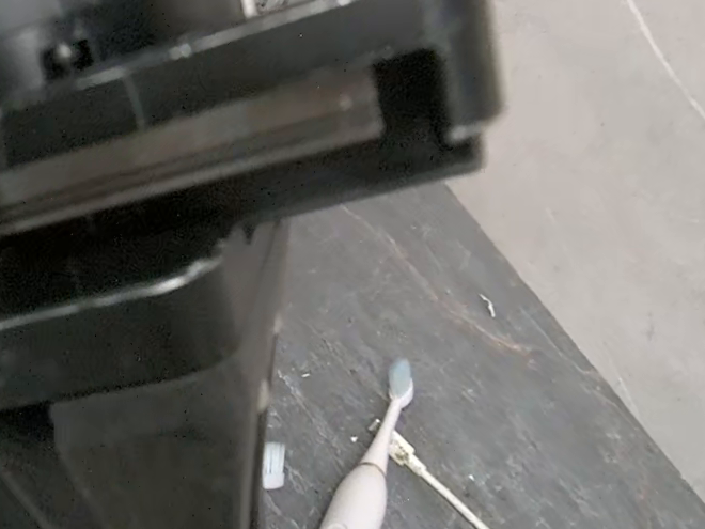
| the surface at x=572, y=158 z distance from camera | 60.0 centimetres |
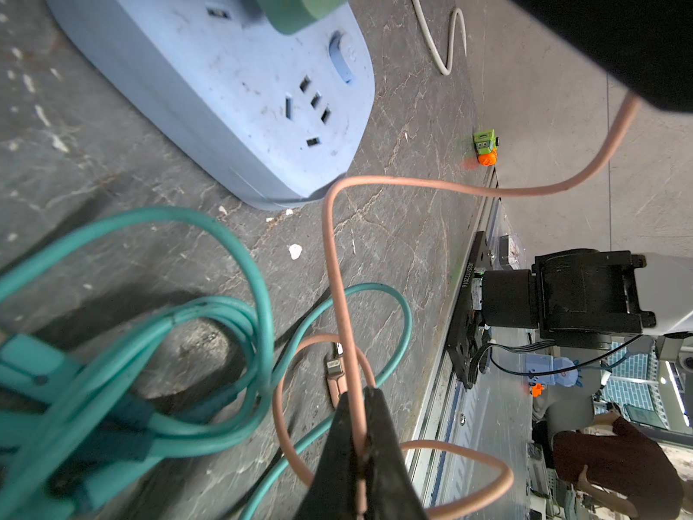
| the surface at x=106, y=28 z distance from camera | 6.7 centimetres |
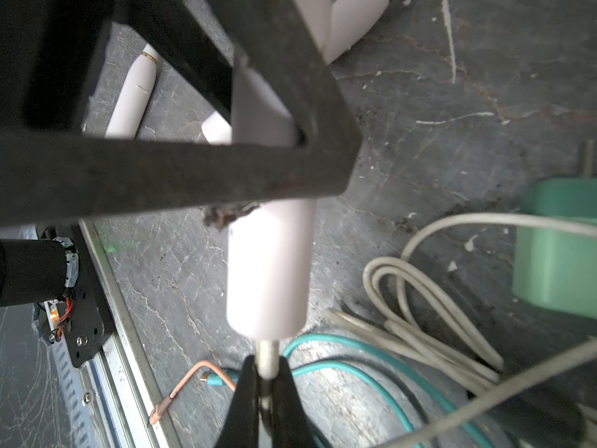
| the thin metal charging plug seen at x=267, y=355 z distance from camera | 7.6 centimetres |
